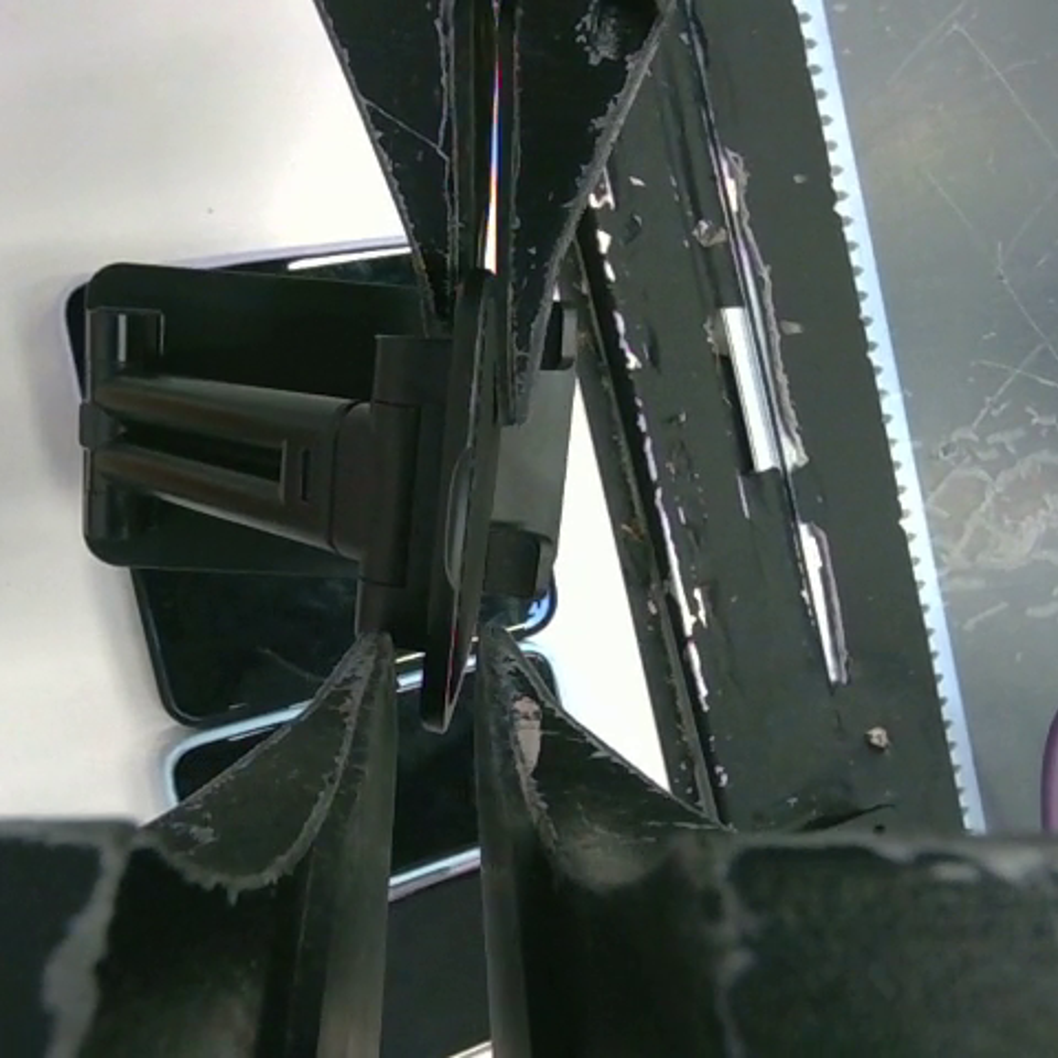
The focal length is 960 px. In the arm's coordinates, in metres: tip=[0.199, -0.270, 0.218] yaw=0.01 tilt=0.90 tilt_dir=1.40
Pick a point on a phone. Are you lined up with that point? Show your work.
Phone: pixel (435, 787)
Going straight down, the gripper lands at: (434, 650)
Error right in the image ~ 0.044 m
Error up in the image ~ -0.079 m
Image right, in the arm's axes = (cos(yaw), sin(yaw)) = (cos(0.01), sin(0.01)) = (1.000, 0.010)
Image up, in the arm's axes = (-sin(yaw), cos(yaw)) = (-0.010, 1.000)
Move = error right * image right + error up * image up = 0.044 * (1.000, 0.010) + (-0.079) * (-0.010, 1.000) = (0.045, -0.079) m
Target = tip + move = (0.199, -0.270) + (0.045, -0.079) = (0.244, -0.349) m
Distance to move = sqrt(0.045**2 + (-0.079)**2) = 0.091 m
Lined up (within 0.02 m)? 0.091 >= 0.02, so no
